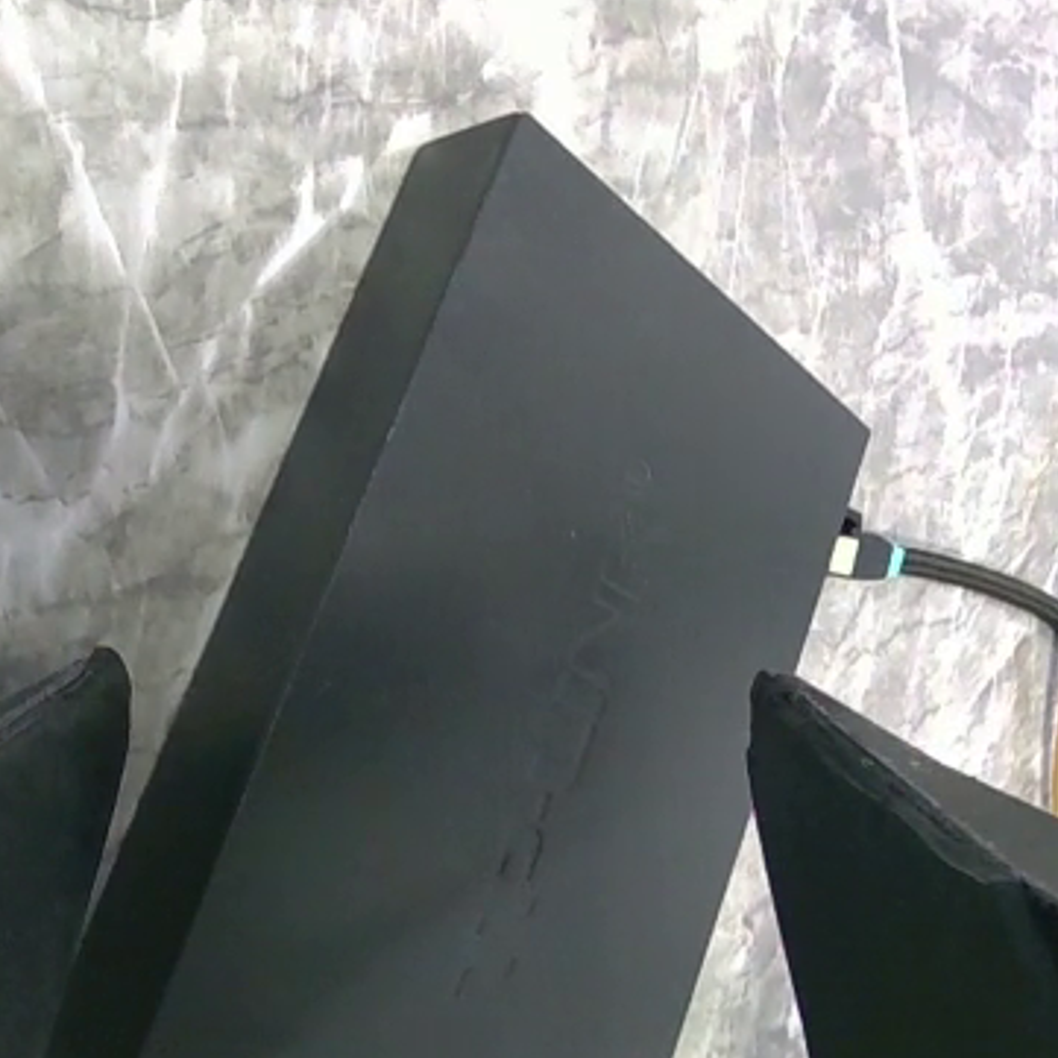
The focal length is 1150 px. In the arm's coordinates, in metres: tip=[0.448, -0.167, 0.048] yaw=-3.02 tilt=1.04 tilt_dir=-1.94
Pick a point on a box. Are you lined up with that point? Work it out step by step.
Box: at (514, 725)
Spot straight below the gripper: (406, 686)
Error right in the image ≈ 0.019 m
Error up in the image ≈ -0.007 m
Image right, in the arm's axes = (cos(yaw), sin(yaw)) = (cos(-3.02), sin(-3.02)) = (-0.993, -0.121)
Image up, in the arm's axes = (-sin(yaw), cos(yaw)) = (0.121, -0.993)
Move = error right × image right + error up × image up = 0.019 × (-0.993, -0.121) + (-0.007) × (0.121, -0.993) = (-0.020, 0.005) m
New position = tip + move = (0.448, -0.167) + (-0.020, 0.005) = (0.428, -0.162) m
Length of the move = √((-0.020)² + 0.005²) = 0.021 m
Lined up (within 0.02 m)? 0.021 ≥ 0.02, so no
